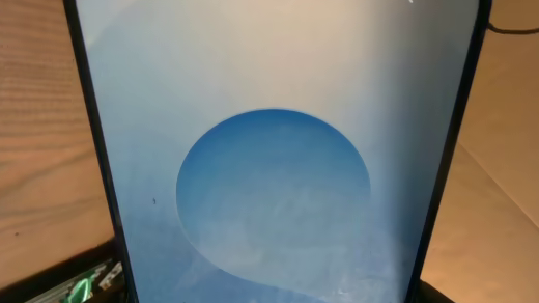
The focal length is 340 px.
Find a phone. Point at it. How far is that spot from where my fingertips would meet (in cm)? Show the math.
Where the fingertips would meet: at (271, 299), depth ≈ 9.5 cm
Phone: at (276, 100), depth ≈ 6.6 cm
Forward = object depth − fingertip depth = 6.6 − 9.5 = -2.9 cm
Right of the fingertips ≈ 0.1 cm
Down from the fingertips ≈ -4.9 cm
Distance = √(forward² + right² + down²) = √((-2.9)² + 0.1² + (-4.9)²) = 5.7 cm
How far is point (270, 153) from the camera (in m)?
0.070
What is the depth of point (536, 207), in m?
0.735
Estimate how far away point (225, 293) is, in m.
0.083
